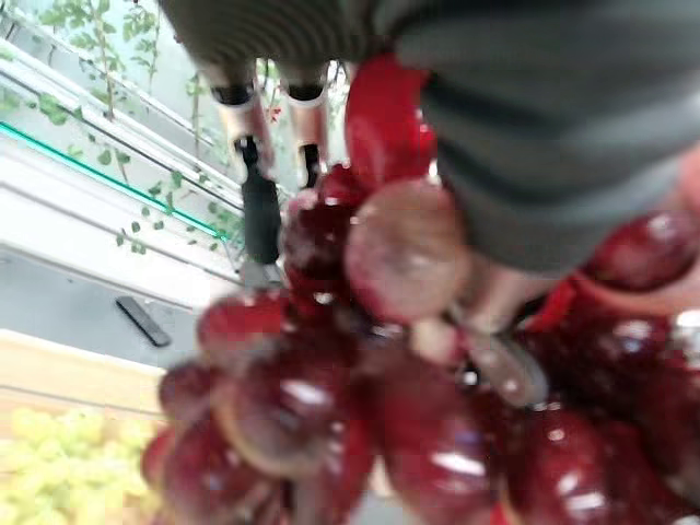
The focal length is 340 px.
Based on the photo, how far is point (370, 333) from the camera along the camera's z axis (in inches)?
3.38

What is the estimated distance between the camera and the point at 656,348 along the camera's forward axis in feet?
0.253

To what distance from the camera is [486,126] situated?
0.173ft

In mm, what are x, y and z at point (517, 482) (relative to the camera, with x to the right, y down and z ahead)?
(35, 44, 74)

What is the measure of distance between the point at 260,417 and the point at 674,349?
0.092m

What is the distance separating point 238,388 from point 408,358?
0.124 feet

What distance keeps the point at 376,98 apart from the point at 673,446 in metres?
0.101

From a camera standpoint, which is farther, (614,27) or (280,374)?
(280,374)

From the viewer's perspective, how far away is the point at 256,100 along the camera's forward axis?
0.119 m

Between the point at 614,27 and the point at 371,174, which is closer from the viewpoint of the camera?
the point at 614,27

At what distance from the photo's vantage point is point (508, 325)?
76 mm

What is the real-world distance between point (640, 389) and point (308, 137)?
14.3cm

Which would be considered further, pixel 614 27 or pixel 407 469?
pixel 407 469

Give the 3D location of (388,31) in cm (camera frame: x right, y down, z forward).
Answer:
(0.6, -4.4, 6.0)

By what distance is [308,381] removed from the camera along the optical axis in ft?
0.231

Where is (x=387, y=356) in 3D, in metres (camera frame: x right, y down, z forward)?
(0.007, 0.018, 0.082)

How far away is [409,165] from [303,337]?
0.050 meters

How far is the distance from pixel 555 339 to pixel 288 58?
0.095 m

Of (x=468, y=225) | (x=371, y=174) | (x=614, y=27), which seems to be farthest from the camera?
(x=371, y=174)

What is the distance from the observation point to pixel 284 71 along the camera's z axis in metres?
0.096

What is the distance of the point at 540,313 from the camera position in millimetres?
82

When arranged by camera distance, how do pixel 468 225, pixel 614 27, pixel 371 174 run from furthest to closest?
pixel 371 174, pixel 468 225, pixel 614 27

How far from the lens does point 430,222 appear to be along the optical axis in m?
0.066
